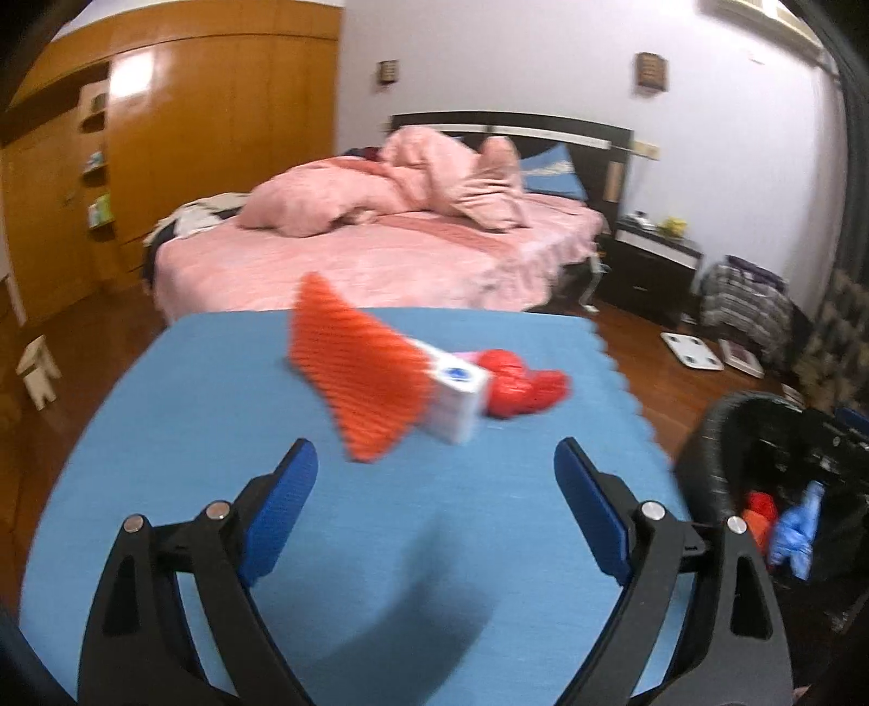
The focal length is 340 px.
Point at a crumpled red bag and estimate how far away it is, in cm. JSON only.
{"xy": [516, 383], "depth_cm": 25.7}
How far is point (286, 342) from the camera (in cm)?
35.0
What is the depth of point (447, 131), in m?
2.13
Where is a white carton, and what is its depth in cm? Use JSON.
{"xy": [459, 397], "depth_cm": 22.1}
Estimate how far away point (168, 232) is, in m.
1.03
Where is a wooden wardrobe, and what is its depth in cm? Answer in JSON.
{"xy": [190, 136], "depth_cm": 170.3}
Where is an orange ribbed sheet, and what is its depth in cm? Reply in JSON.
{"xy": [359, 375], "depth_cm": 24.0}
